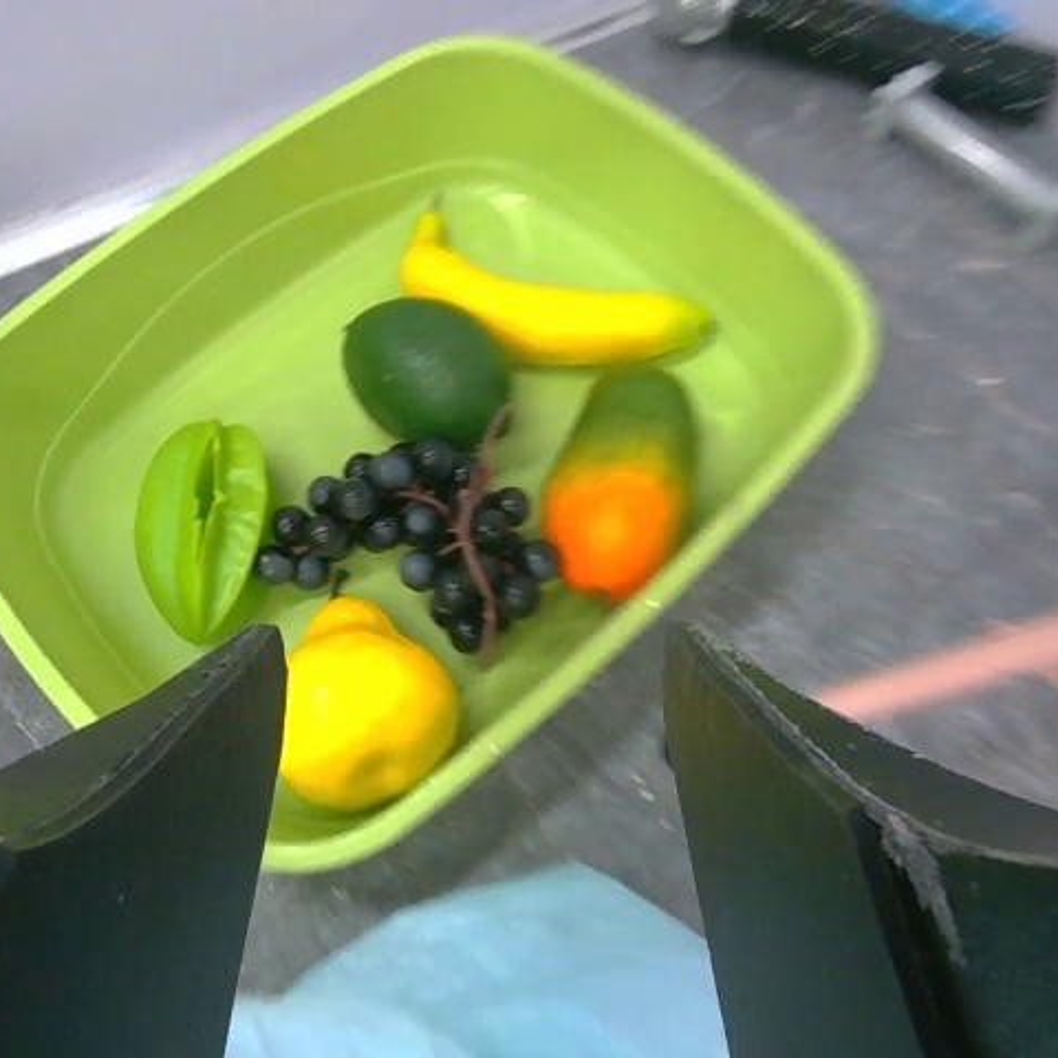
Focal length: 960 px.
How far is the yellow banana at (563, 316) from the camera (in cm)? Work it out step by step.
True span ≈ 13.6 cm
Opposite edges: (403, 257), (663, 354)
Span in pixels = sqrt((663 - 403)^2 + (354 - 257)^2) = 278 px
Distance = focal length * true span / span in pixels = 960 * 13.6 / 278 = 47.0 cm
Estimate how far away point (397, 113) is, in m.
0.470
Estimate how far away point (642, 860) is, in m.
0.385
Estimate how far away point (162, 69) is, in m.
0.537
